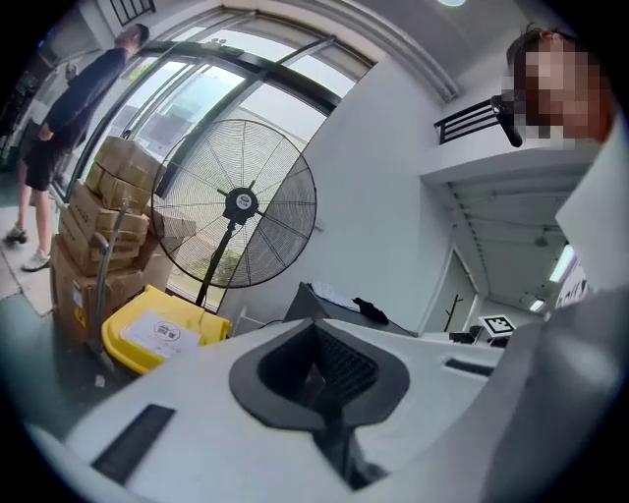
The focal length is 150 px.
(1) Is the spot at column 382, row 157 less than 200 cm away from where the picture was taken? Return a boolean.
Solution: true
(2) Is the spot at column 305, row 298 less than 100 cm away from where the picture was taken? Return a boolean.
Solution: true
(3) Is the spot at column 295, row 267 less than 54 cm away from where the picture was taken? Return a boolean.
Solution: false
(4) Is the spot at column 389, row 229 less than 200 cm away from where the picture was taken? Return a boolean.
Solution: true
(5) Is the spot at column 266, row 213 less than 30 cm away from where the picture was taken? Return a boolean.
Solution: false
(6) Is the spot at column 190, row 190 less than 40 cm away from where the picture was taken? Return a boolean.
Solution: false
